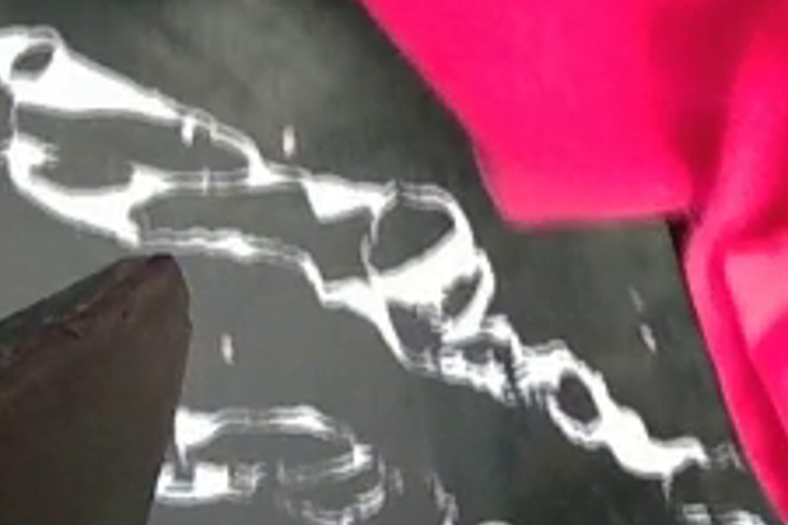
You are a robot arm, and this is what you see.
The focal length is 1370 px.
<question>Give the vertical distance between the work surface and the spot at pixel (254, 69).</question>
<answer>0.0 cm</answer>
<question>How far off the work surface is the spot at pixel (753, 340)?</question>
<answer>2.0 cm</answer>
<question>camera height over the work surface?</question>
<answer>18.3 cm</answer>
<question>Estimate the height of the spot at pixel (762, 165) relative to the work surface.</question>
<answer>3.2 cm</answer>
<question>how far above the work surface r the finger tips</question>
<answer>6.4 cm</answer>
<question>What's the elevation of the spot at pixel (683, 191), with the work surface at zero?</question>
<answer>2.6 cm</answer>
